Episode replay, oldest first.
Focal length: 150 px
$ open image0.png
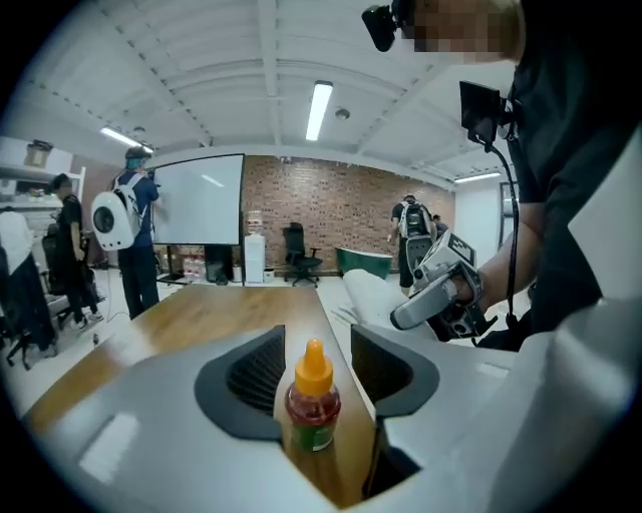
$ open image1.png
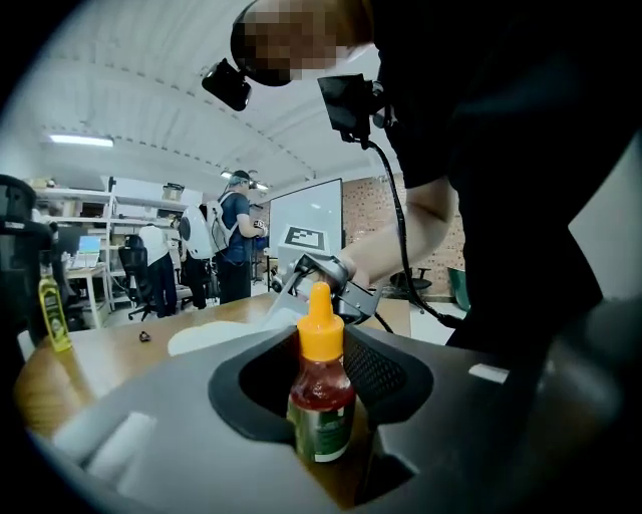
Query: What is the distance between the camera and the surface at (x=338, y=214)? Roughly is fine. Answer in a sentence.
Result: That's 5 ft.
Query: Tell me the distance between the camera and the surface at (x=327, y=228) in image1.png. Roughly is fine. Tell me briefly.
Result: Roughly 5 ft from the viewpoint.
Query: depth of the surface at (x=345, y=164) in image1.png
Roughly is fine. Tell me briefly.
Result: About 11 ft.
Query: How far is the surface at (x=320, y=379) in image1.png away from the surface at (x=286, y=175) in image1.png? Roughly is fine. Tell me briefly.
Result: approx 15 ft
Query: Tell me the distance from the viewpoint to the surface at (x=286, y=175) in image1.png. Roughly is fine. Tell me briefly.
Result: Approximately 13 ft.
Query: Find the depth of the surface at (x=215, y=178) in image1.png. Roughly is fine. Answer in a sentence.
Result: Its depth is about 11 ft.
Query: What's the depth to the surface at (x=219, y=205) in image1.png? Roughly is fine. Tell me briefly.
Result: Depth: 3 ft.
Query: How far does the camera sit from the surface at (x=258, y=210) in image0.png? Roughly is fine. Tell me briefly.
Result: Looks like 9 ft.
